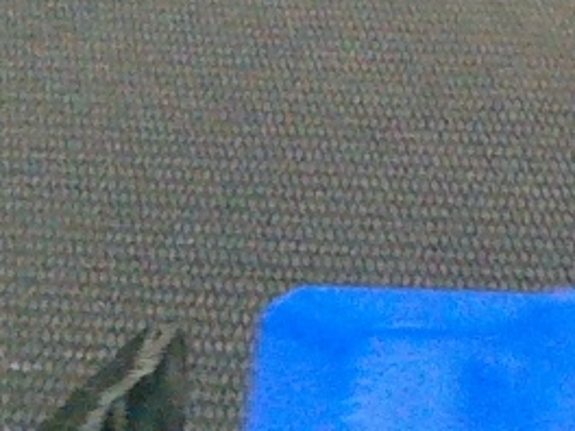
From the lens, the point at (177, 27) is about 0.159m away.
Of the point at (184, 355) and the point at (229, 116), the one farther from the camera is the point at (229, 116).
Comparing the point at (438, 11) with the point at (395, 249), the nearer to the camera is the point at (395, 249).
